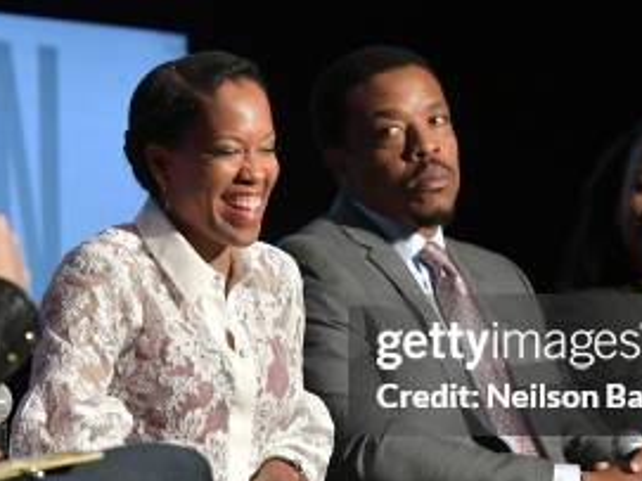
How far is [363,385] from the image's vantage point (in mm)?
7912

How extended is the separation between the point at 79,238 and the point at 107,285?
388 centimetres

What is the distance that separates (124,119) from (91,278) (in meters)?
4.15

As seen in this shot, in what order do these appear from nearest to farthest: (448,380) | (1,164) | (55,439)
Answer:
1. (55,439)
2. (448,380)
3. (1,164)

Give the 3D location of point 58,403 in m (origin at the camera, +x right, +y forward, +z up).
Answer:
(-0.38, 6.69, -0.24)

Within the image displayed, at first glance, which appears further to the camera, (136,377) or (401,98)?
(401,98)

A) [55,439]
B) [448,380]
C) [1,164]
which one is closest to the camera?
[55,439]

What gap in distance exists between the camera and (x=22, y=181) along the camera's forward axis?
1077 centimetres

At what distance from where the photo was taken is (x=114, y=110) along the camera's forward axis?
11.1m

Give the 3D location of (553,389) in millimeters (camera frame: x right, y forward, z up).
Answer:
(428, 8522, -275)

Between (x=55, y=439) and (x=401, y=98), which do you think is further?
(x=401, y=98)

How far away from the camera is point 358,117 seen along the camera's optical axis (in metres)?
8.40

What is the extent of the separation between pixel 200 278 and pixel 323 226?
111cm

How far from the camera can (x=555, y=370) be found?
8600 millimetres

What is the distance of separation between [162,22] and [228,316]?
4077 mm

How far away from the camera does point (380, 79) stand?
8408mm

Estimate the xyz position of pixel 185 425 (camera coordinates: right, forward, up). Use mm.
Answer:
(-205, 7004, -281)

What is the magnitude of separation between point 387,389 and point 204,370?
0.92 m

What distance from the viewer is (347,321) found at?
7981 mm

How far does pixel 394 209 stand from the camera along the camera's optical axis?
8.34m

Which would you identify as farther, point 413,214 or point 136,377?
point 413,214

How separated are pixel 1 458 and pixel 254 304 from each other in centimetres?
49

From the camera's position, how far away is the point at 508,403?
27.3 feet
